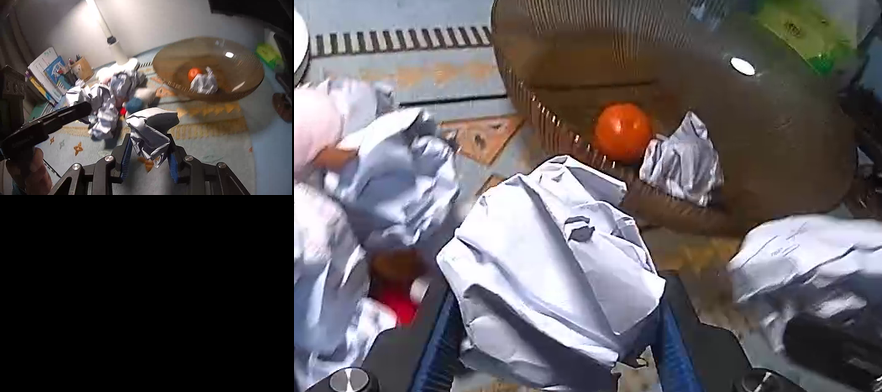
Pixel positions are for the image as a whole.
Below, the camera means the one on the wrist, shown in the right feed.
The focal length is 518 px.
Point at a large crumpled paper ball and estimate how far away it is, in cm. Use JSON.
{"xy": [554, 288], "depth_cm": 10.9}
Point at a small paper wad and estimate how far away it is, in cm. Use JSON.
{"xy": [685, 162], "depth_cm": 30.2}
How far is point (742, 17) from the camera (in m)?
0.427
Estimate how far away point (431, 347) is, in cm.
9.3
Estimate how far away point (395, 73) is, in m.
0.351
